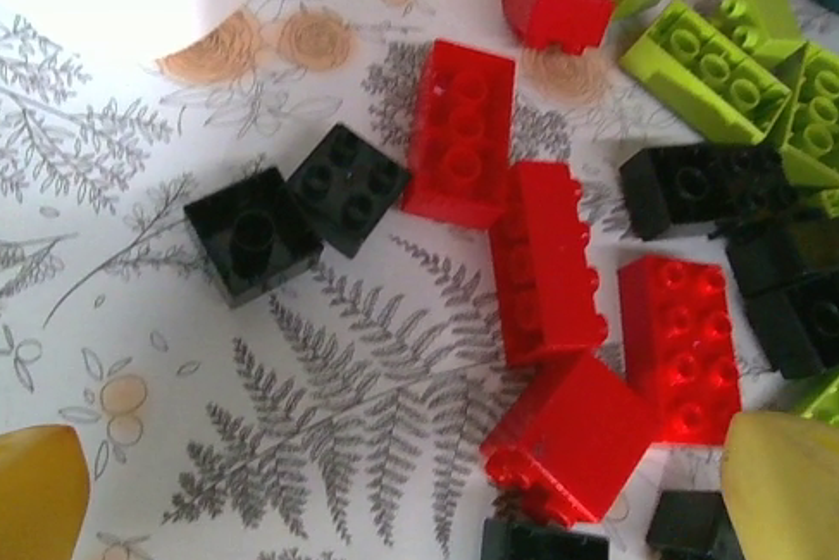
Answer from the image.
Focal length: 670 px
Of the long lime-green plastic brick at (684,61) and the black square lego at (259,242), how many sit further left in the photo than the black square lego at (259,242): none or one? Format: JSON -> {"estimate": "none"}
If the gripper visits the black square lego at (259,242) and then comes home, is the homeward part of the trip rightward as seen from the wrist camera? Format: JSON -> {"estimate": "yes"}
